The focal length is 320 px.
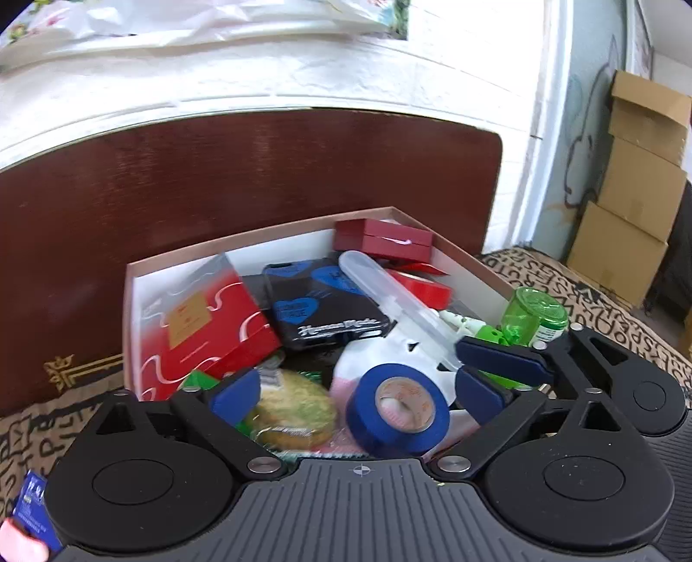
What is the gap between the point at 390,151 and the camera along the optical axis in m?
0.360

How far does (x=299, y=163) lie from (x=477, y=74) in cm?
36.7

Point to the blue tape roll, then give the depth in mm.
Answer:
[398,409], 165 mm

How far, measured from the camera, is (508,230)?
2.388 feet

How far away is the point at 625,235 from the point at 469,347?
3.779 feet

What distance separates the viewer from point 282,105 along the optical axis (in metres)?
0.291

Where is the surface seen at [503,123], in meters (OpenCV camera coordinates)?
(0.281, -0.332, 0.522)

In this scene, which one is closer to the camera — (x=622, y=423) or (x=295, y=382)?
(x=622, y=423)

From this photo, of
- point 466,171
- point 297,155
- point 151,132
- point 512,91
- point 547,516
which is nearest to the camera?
point 547,516

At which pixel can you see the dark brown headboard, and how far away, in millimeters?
[260, 182], 292 millimeters

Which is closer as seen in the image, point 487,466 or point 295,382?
point 487,466

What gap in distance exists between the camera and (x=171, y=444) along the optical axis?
6.2 cm

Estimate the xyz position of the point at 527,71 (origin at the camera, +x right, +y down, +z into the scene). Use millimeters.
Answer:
(354, -468, 488)

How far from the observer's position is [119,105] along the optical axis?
190mm

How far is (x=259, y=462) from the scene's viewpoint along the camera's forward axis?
0.062m

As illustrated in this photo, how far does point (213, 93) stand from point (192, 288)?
18.7cm

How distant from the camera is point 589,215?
948mm

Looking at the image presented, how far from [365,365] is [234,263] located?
0.173 metres

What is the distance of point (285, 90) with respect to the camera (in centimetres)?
28.3
